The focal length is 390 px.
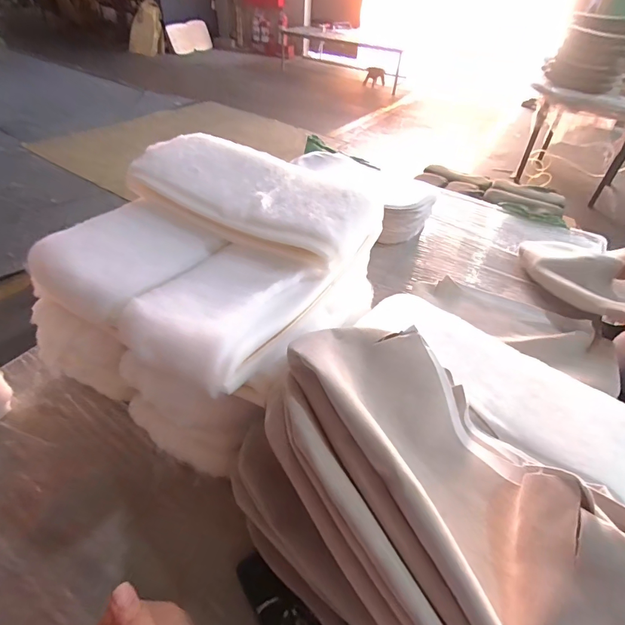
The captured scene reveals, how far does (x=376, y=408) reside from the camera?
1.656 feet

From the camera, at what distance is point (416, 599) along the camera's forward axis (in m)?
0.330

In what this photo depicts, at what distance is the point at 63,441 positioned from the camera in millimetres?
653

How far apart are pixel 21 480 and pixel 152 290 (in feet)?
1.229

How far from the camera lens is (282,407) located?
1.449 feet

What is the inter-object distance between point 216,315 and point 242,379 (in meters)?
0.086

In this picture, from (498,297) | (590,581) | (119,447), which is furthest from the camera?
(498,297)

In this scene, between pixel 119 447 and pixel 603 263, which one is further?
pixel 603 263

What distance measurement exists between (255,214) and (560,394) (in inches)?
22.99

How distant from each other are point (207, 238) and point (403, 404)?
1.410 ft

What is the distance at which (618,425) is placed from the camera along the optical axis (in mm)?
582

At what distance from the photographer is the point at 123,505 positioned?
23.35 inches

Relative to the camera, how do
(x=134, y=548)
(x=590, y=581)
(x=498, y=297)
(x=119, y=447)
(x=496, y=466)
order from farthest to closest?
(x=498, y=297)
(x=119, y=447)
(x=134, y=548)
(x=496, y=466)
(x=590, y=581)

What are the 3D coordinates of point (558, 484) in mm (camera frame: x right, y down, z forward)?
(254, 178, 398)

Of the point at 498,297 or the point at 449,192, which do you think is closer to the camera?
the point at 498,297

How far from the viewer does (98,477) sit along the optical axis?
0.621 metres

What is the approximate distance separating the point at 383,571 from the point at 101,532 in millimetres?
444

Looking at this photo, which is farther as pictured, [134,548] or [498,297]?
[498,297]

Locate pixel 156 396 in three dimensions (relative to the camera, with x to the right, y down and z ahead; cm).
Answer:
(-22.2, 11.9, 54.9)

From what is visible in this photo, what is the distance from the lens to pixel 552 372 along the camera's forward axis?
0.672 m

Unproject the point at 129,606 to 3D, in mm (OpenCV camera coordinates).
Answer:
(-148, 238, 312)

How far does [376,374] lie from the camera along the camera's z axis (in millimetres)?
523

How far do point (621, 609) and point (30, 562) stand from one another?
0.688 m
